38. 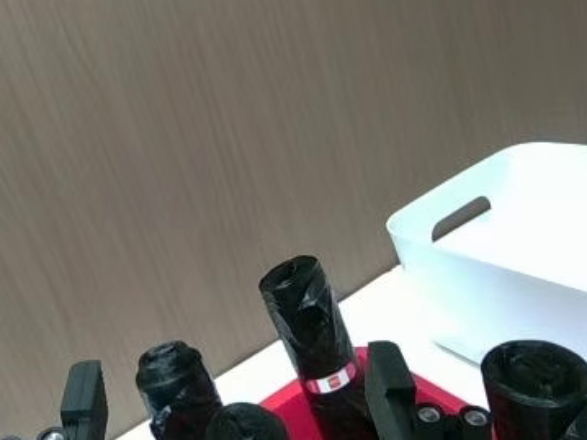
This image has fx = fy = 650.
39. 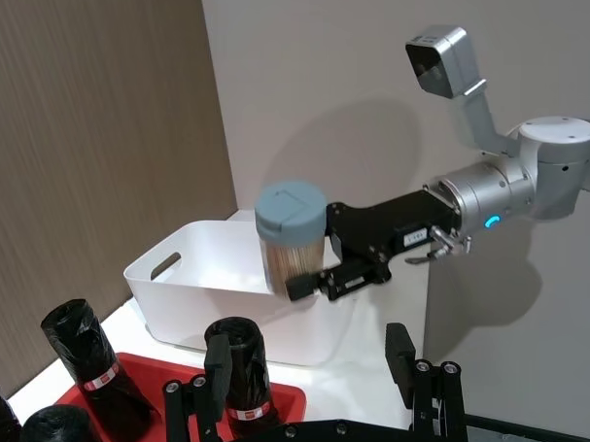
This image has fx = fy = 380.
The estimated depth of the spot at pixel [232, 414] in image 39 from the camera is 32.2 cm.
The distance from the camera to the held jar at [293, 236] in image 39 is 28.1 cm.
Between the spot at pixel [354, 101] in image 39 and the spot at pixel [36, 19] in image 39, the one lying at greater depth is the spot at pixel [354, 101] in image 39.
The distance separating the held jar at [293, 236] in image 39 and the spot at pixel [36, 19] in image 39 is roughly 48.9 cm.
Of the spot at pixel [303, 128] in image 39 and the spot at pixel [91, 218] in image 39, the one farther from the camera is the spot at pixel [303, 128] in image 39.
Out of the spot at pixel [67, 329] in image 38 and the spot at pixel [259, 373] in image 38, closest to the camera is the spot at pixel [67, 329] in image 38.
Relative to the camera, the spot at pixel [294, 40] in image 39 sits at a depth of 78.2 cm.
